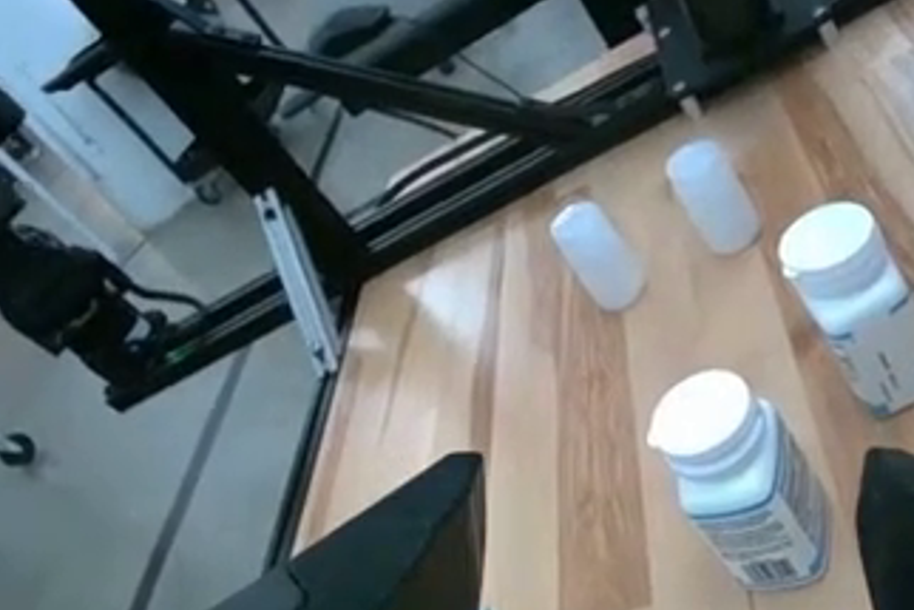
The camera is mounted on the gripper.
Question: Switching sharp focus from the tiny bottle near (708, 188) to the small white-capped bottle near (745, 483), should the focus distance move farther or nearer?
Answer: nearer

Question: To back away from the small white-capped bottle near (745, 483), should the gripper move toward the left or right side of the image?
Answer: left

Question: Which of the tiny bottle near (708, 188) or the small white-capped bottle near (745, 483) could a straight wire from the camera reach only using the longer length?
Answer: the tiny bottle

